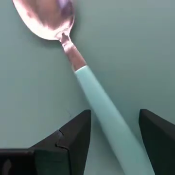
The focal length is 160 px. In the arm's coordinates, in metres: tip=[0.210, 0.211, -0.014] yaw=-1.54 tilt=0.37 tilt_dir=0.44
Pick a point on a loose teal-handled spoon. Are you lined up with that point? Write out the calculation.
Loose teal-handled spoon: at (91, 87)
Going straight down, the gripper lands at: (116, 116)
Error right in the picture ≈ -0.014 m
Error up in the picture ≈ 0.019 m
Picture right, in the arm's axes = (cos(yaw), sin(yaw)) = (cos(-1.54), sin(-1.54)) = (0.031, -1.000)
Picture up, in the arm's axes = (-sin(yaw), cos(yaw)) = (1.000, 0.031)
Move = error right * picture right + error up * picture up = -0.014 * (0.031, -1.000) + 0.019 * (1.000, 0.031) = (0.019, 0.015) m
Goal = tip + move = (0.210, 0.211) + (0.019, 0.015) = (0.229, 0.226) m
Distance to move = sqrt(0.019^2 + 0.015^2) = 0.024 m
Lined up (within 0.02 m)? 0.024 >= 0.02, so no
